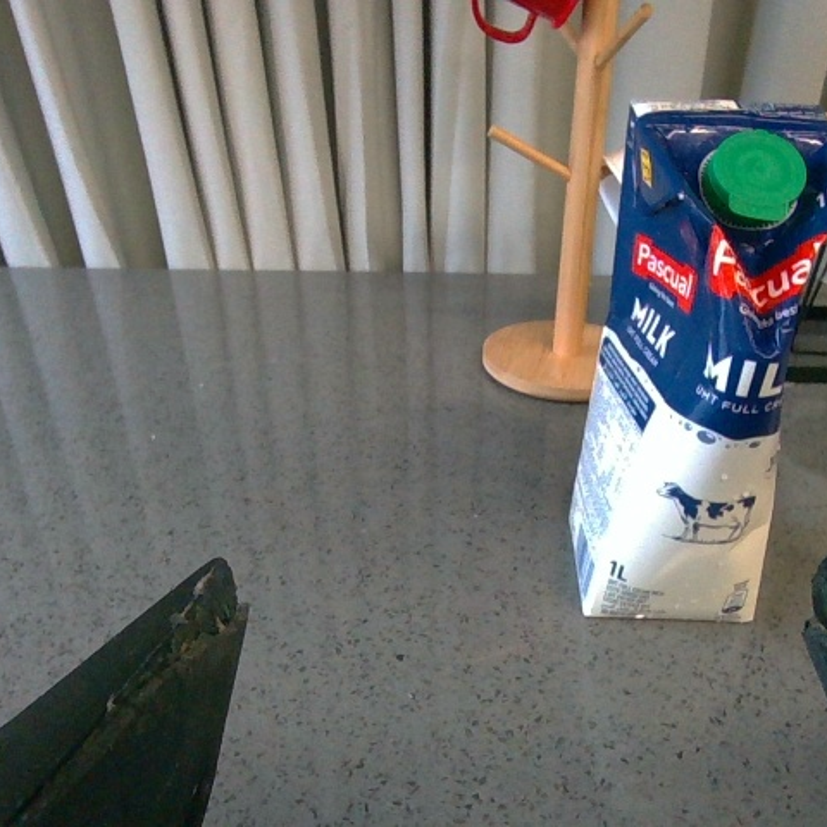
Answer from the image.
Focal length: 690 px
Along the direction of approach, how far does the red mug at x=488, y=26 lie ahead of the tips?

Approximately 40.8 centimetres

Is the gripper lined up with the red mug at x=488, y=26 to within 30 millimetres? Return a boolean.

False

